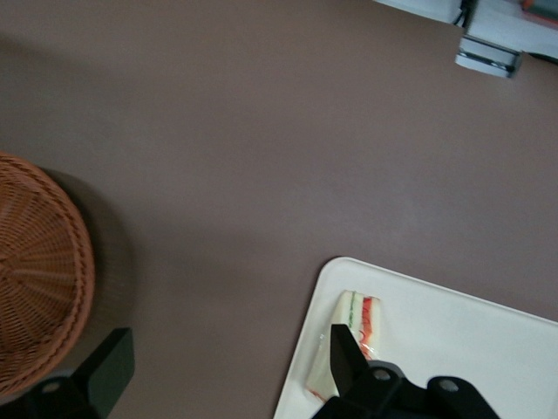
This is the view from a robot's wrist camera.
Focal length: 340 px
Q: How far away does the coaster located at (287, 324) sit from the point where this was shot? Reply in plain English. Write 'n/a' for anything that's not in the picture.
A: n/a
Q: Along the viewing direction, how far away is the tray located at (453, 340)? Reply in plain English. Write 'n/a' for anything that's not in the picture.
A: In this image, the depth of the tray located at (453, 340) is roughly 445 mm.
